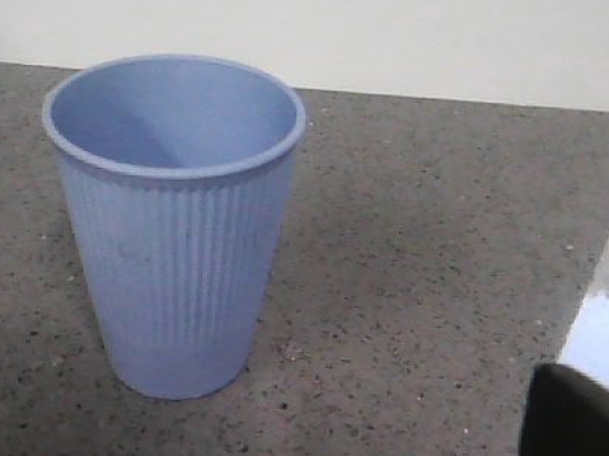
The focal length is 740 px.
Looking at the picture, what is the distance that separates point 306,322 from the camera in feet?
1.033

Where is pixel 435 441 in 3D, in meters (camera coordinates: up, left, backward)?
(-0.077, -0.047, -0.271)

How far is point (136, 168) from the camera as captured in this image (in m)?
0.198

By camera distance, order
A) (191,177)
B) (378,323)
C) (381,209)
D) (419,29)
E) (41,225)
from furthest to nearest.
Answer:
(419,29), (381,209), (41,225), (378,323), (191,177)

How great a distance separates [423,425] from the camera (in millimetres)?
277

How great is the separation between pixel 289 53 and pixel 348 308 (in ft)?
0.745

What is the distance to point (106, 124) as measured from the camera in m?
0.251

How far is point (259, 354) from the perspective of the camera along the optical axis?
296mm

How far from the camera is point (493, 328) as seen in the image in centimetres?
32.5

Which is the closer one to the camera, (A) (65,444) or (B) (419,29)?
(A) (65,444)

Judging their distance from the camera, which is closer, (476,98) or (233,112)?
(233,112)

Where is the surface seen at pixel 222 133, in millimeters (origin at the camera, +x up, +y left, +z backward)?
(35, 30, -269)

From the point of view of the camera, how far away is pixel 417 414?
280mm

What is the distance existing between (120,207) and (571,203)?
11.25 inches

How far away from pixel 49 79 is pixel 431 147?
25.1 centimetres

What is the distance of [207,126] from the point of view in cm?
27.1

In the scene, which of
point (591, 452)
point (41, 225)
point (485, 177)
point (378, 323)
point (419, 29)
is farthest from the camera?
point (419, 29)

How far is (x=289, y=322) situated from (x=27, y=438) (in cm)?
11.3

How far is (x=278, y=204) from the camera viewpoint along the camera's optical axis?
9.17 inches

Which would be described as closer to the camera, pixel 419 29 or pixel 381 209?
pixel 381 209

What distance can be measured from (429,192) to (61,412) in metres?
0.231

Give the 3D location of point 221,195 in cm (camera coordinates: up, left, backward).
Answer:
(0.9, 2.4, -20.8)

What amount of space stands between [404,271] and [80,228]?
17.1cm
